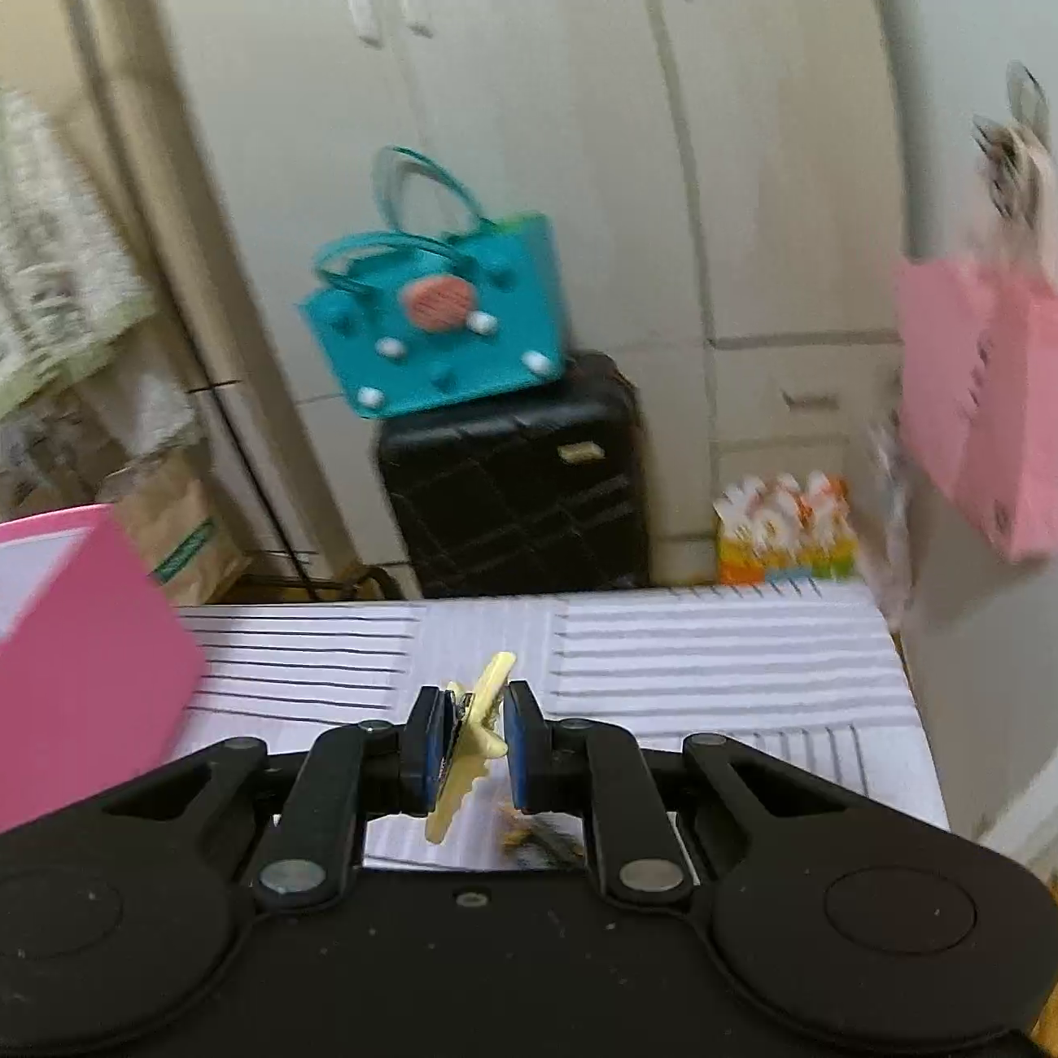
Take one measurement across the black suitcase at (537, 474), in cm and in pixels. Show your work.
Actual span ≈ 34.9 cm
Edge pixels: (384, 485), (641, 468)
Span in the image = sqrt((641 - 384)^2 + (485 - 468)^2) = 258 px
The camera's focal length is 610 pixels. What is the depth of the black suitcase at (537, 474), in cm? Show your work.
Distance from the camera = focal length * actual span / span in the image = 610 * 34.9 / 258 = 82.5 cm
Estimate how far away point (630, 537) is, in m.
0.844
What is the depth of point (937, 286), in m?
0.501
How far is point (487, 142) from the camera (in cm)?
69.9
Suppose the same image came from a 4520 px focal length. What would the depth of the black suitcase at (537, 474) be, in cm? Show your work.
Distance from the camera = focal length * actual span / span in the image = 4520 * 34.9 / 258 = 611.4 cm
